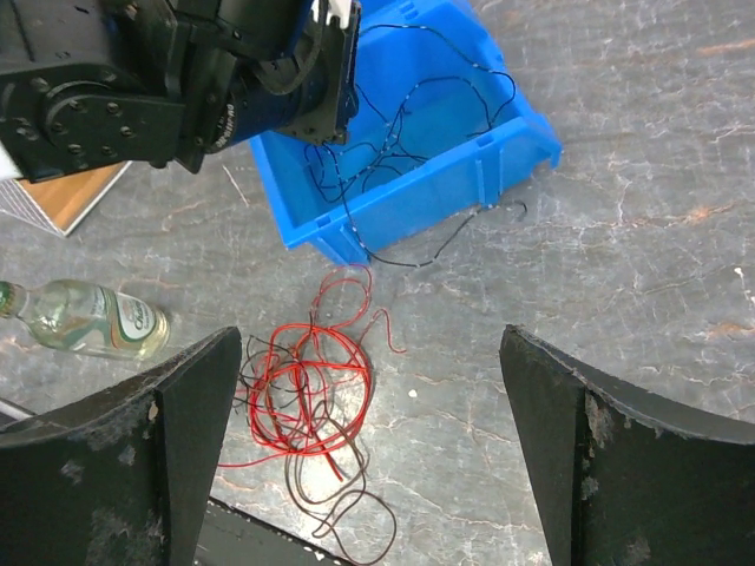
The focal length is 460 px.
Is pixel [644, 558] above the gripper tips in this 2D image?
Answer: no
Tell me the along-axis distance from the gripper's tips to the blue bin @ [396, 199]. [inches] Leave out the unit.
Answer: 7.9
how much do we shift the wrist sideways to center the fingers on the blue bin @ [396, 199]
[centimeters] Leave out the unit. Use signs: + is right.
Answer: +2.2
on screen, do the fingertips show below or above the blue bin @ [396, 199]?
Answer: below
